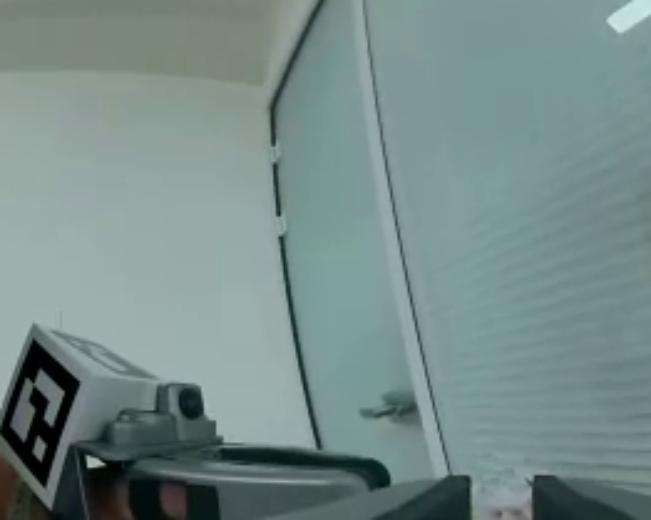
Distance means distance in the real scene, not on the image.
How distant is the spot at [299, 394] from the spot at [301, 344]? Roughly is fine.
Roughly 0.20 meters.

hey which is further back, the spot at [299, 394] or the spot at [426, 429]
The spot at [299, 394] is the farther one.

Guess how far the spot at [547, 153] is from the lens. Roughly is fine.
Close to 0.41 meters.

Please compare the spot at [597, 401] and the spot at [632, 21] and say which is nearer to the camera.
It's the spot at [632, 21].

Please report how much more distance separates the camera from the spot at [301, 344] than from the spot at [344, 396]. Roughly is fine.
By about 0.38 meters.

